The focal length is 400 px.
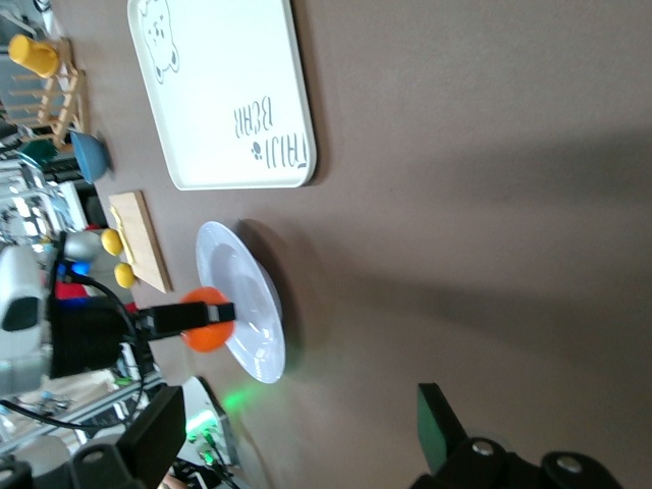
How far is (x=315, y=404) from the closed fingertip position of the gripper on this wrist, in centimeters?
35.8

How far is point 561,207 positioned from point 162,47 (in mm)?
529

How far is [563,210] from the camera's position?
198 millimetres

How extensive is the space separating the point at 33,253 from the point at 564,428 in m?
0.498

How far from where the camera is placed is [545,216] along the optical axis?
0.206m

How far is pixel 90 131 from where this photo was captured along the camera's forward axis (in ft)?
3.675

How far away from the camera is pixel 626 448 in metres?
0.209

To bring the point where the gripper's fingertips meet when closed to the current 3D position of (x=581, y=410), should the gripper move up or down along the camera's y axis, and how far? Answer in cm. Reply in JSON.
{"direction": "down", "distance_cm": 3.3}

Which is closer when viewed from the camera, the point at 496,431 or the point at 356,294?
the point at 496,431

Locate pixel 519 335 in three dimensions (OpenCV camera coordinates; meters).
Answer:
(0.116, 0.055, 0.239)

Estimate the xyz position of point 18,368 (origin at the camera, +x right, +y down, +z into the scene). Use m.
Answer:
(-0.286, 0.113, 0.360)

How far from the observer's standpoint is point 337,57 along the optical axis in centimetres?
28.7

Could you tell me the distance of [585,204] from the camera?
189 mm

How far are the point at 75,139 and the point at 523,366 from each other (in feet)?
3.716

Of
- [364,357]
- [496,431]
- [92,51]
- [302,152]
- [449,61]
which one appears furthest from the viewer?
[92,51]

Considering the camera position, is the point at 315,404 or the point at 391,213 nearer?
the point at 391,213

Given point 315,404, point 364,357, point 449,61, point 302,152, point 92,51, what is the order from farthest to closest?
1. point 92,51
2. point 315,404
3. point 364,357
4. point 302,152
5. point 449,61

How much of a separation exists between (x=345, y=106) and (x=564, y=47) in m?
0.152

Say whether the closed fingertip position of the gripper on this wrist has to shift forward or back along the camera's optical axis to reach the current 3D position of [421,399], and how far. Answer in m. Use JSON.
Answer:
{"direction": "back", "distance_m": 0.023}

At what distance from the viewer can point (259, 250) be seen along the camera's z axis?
485 millimetres

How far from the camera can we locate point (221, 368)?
78.0cm

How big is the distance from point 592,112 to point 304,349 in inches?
14.86

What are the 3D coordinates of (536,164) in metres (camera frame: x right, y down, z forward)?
(0.107, -0.042, 0.202)

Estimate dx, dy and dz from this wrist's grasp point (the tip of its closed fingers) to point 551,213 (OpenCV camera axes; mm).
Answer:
(126, -77, 39)

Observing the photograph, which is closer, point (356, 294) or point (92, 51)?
point (356, 294)

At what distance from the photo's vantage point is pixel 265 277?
42.9cm

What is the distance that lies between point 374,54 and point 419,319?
0.632 feet
